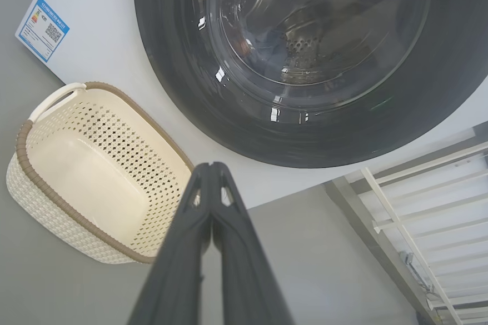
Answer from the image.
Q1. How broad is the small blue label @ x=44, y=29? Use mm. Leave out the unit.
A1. 68

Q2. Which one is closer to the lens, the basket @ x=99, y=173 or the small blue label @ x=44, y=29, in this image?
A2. small blue label

